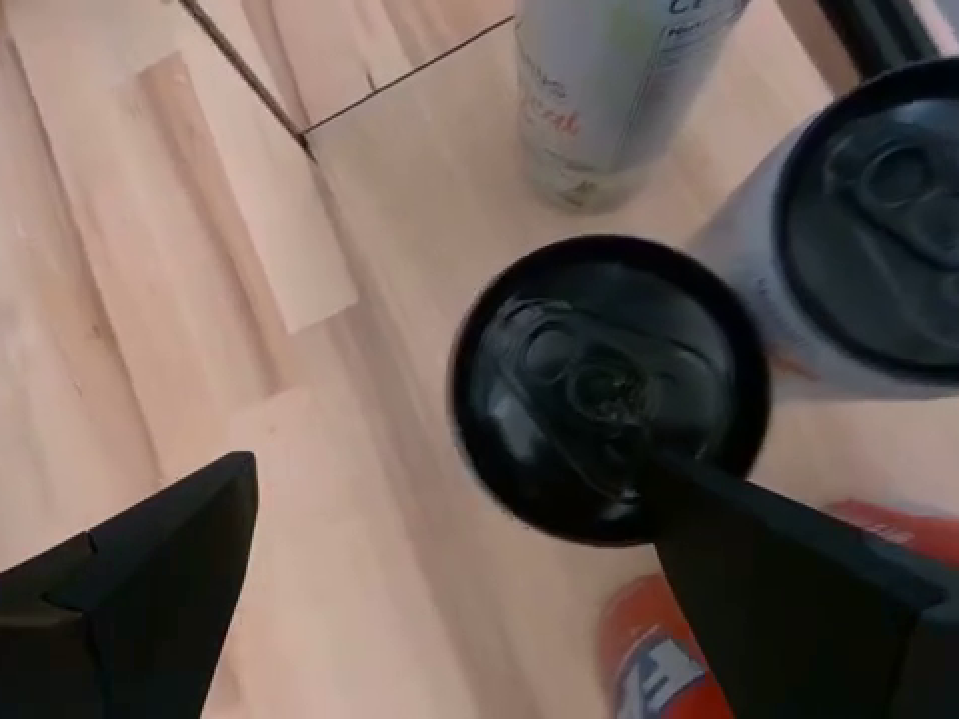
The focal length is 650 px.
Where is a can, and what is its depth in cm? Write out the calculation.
Location: (870, 240)
Edge pixels: (867, 84), (867, 396)
Apparent span = 396 - 84 = 312 px
Actual span ~ 5.3 cm
Depth = focal length * actual span / apparent span = 650 * 5.3 / 312 = 11.0 cm
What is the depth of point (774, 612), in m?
0.076
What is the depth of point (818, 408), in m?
0.243
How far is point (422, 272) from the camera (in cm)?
27.8
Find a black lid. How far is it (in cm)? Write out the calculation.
Location: (608, 360)
Edge pixels: (476, 472), (737, 298)
Apparent span = sqrt((737 - 476)**2 + (472 - 298)**2) = 314 px
Actual span ~ 5.4 cm
Depth = focal length * actual span / apparent span = 650 * 5.4 / 314 = 11.2 cm
